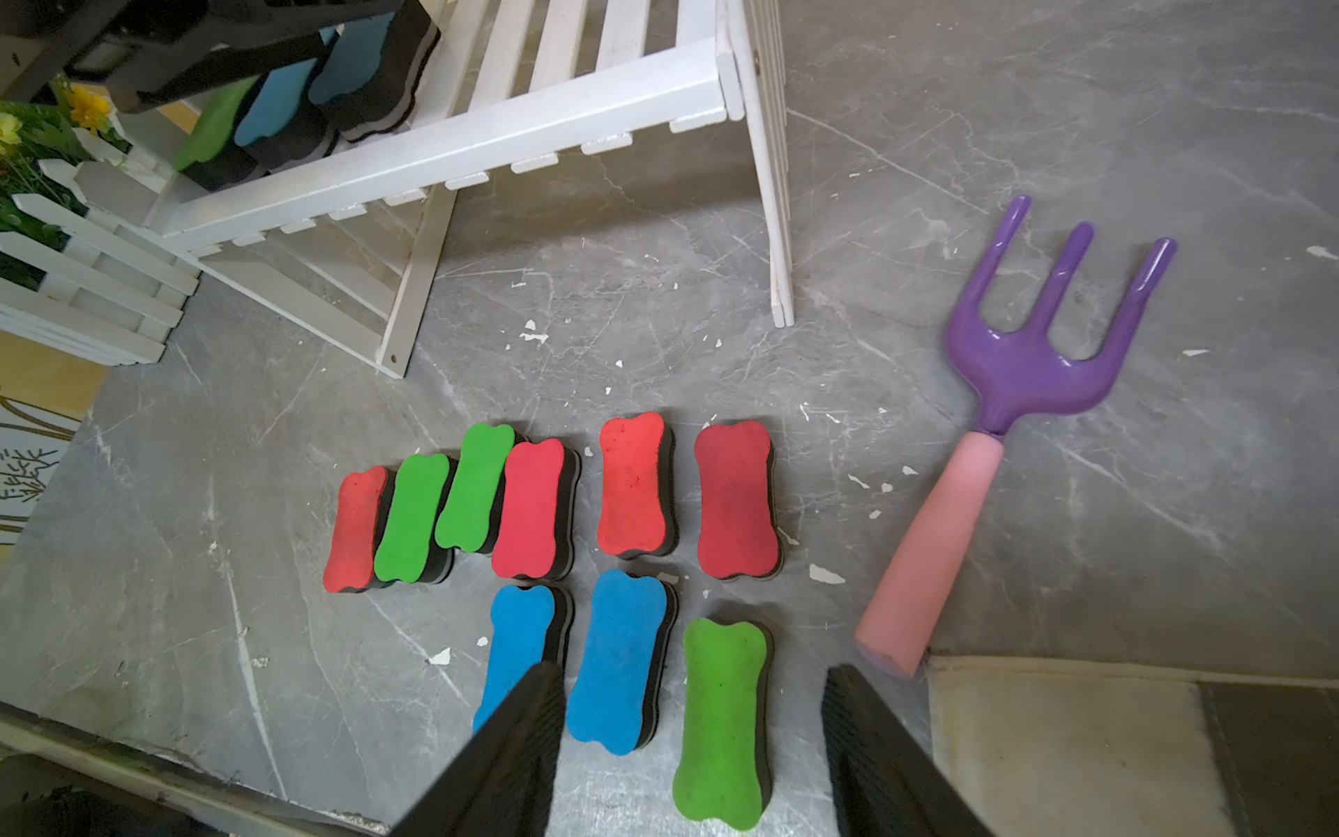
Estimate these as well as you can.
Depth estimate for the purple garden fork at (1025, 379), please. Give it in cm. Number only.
21.7
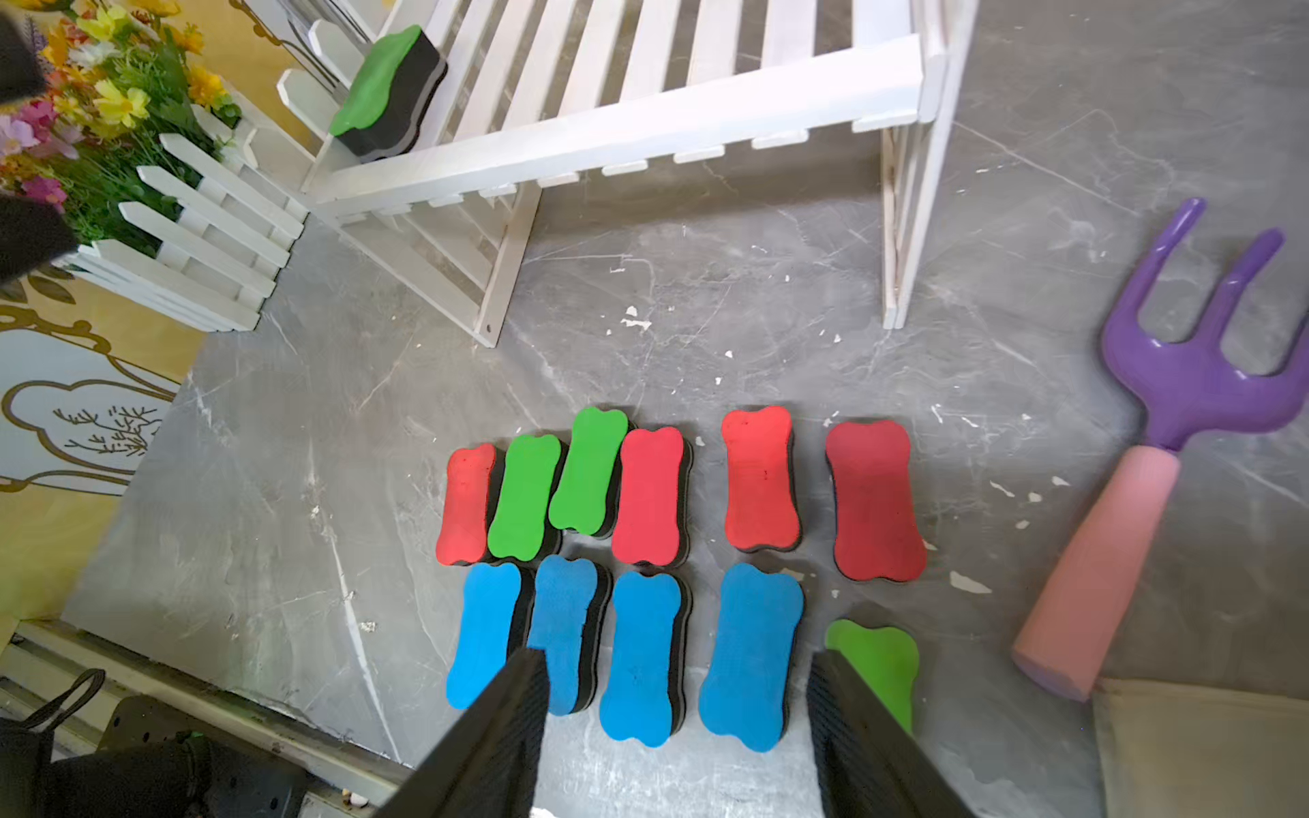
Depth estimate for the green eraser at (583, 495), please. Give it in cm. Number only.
26.7
